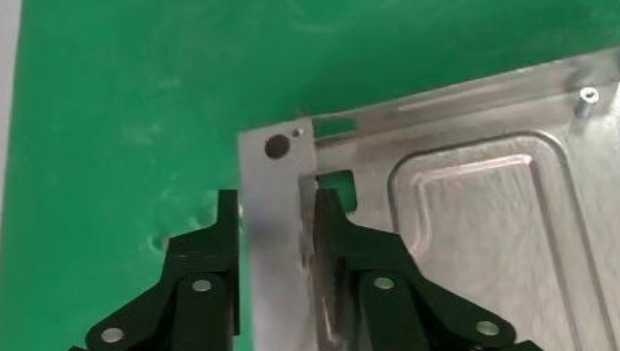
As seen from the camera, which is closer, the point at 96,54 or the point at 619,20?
the point at 619,20

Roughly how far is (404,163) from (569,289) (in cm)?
5.9

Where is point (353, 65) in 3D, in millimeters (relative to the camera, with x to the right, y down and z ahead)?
(14, -38, 207)

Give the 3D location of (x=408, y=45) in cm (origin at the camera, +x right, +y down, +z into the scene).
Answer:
(3.2, -4.4, 20.4)

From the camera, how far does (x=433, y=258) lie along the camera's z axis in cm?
18.2

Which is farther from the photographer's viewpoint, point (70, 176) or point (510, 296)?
point (70, 176)

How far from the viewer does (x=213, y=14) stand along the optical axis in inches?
9.04

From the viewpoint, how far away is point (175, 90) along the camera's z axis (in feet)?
0.73

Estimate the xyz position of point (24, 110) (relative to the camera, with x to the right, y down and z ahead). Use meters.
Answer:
(-0.124, -0.028, 0.241)

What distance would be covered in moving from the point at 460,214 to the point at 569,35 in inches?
2.53

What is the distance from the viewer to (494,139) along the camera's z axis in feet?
0.61

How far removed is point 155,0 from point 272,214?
0.408ft

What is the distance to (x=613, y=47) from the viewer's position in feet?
0.59

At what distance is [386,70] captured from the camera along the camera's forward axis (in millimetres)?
202

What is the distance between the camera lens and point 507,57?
0.19m

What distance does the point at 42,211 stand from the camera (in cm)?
22.3

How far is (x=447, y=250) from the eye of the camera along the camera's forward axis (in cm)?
18.1

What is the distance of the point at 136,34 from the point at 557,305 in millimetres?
182

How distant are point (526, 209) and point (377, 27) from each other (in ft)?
0.26

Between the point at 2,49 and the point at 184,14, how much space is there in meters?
0.26

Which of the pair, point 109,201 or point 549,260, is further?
point 109,201
